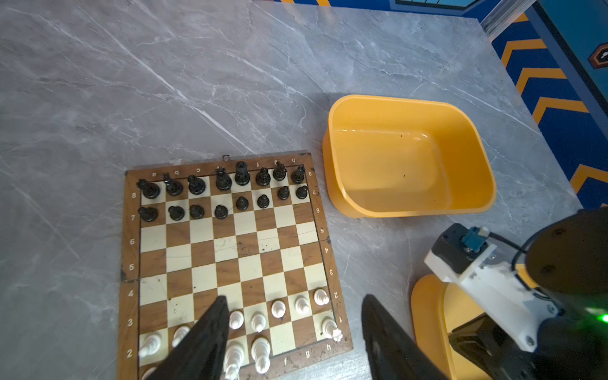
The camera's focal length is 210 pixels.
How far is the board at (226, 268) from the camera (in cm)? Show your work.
Actual size ≈ 24.2 cm
Edge pixels: (121, 273), (335, 263)
Size in the image = √((335 - 121)² + (273 - 263)²) = 214 px
Distance = focal length × actual size / size in the image = 210 × 24.2 / 214 = 23.7 cm
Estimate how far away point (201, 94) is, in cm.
33.0
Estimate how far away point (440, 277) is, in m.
0.216
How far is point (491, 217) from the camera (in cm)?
36.8
